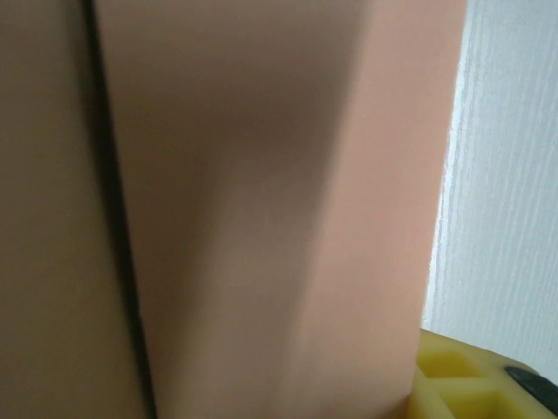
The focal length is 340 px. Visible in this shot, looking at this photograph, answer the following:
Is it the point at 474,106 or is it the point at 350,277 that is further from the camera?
the point at 474,106

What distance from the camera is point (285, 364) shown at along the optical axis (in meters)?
0.06

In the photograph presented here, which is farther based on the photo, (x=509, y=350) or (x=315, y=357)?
(x=509, y=350)

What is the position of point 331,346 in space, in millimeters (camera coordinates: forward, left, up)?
(56, -9, -23)

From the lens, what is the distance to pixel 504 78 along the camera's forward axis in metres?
0.15

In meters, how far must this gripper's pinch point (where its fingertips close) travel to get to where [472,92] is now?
0.14

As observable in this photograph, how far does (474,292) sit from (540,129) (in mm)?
82

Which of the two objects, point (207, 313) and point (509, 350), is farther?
point (509, 350)

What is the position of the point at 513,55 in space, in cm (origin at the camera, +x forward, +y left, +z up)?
(15.2, -10.6, 6.9)

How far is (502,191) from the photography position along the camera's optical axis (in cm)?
16.0

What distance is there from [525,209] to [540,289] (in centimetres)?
4.2

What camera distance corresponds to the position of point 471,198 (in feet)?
0.53

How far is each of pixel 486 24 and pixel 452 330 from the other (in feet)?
0.47

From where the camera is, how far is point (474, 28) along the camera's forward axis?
149 mm

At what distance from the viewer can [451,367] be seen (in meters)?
0.07

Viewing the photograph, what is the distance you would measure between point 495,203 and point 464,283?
0.134 feet

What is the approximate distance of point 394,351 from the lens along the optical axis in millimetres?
58

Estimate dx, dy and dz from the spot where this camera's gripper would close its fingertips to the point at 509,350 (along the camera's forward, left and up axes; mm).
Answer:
(79, -117, -37)

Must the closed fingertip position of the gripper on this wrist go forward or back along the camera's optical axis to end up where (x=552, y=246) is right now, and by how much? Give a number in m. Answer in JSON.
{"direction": "forward", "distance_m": 0.072}

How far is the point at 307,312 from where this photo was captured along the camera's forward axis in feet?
0.18

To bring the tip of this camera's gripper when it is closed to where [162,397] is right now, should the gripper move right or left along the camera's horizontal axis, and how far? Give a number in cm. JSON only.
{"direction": "left", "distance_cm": 2.0}

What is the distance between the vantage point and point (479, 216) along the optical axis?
16.2 centimetres

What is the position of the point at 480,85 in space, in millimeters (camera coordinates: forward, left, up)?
(153, -92, 56)
